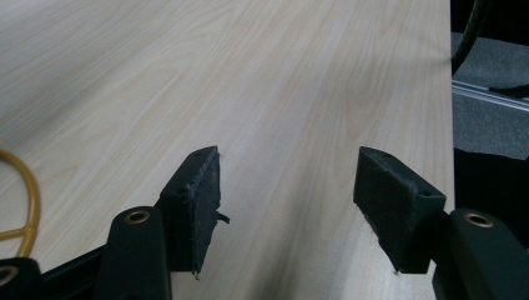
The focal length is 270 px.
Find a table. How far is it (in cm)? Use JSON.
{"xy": [250, 61], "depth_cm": 25.3}
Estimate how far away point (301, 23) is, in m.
0.297
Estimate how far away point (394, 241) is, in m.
0.079
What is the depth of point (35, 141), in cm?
19.4
